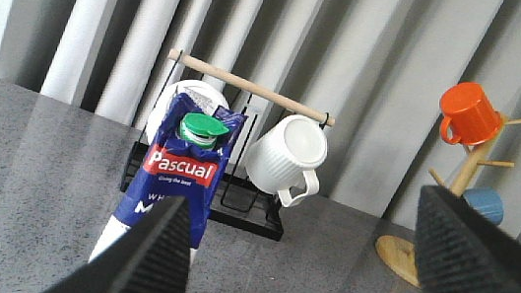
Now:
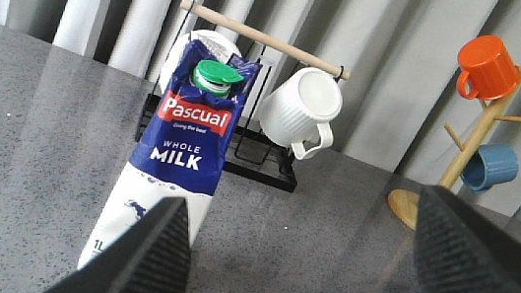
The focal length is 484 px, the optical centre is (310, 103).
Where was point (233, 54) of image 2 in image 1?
[219, 106]
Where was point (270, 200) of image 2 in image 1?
[256, 250]
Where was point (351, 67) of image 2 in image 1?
[336, 114]
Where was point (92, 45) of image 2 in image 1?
[79, 94]
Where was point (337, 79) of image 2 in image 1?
[322, 126]
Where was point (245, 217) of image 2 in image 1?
[231, 268]
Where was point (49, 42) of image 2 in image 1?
[37, 91]
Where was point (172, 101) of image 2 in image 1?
[158, 154]
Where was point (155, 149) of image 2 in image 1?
[139, 203]
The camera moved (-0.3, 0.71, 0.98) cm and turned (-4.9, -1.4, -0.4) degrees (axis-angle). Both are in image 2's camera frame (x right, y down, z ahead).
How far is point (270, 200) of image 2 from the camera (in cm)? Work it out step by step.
Same point in image 1: (256, 250)
Lens distortion: small
With the camera's turn undone = (256, 250) rotated by (4.9, 1.4, 0.4) degrees = (268, 205)
Shift in y = 205 - 200 = 5 px, too small to triangulate
Estimated depth ~ 61.8 cm
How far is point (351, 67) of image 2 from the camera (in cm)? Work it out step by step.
Same point in image 1: (336, 114)
Lens distortion: small
With the camera's turn undone = (336, 114) rotated by (4.9, 1.4, 0.4) degrees = (348, 73)
Shift in y = 73 - 67 = 6 px, too small to triangulate
Estimated depth ~ 83.3 cm
